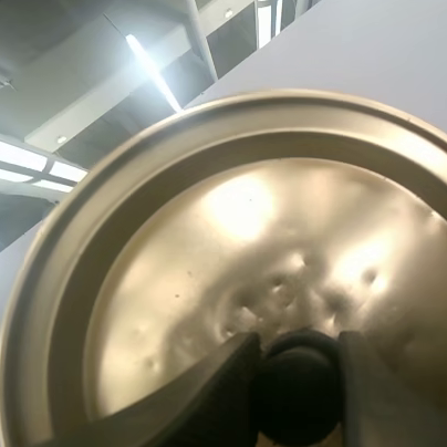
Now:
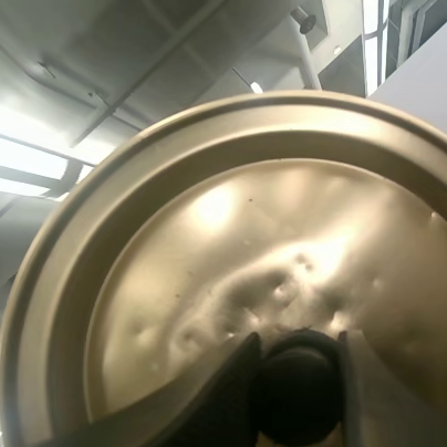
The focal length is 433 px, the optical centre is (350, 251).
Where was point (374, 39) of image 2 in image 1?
[268, 7]
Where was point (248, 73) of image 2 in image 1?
[123, 23]
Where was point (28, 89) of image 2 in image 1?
out of view
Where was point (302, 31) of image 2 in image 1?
out of view
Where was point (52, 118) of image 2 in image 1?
out of view
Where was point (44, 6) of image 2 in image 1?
out of view
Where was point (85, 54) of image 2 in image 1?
out of view
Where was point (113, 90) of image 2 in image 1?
out of view
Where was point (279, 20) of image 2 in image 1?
out of view
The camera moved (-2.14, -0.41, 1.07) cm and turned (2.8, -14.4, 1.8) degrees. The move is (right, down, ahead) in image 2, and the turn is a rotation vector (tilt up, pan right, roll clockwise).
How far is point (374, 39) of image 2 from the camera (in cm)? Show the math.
Same point in image 1: (268, 7)
Lens distortion: small
Without the rotation = (268, 7) rotated by (-2.8, 14.4, -1.8) degrees = (372, 39)
Parallax in x = 372 - 374 = -2 px, too small to triangulate
Estimated depth: about 238.2 cm
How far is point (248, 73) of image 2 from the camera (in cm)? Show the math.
Same point in image 1: (123, 23)
Lens distortion: small
Without the rotation = (123, 23) rotated by (-2.8, 14.4, -1.8) degrees = (246, 73)
Parallax in x = 246 - 248 = -2 px, too small to triangulate
Estimated depth: about 209.3 cm
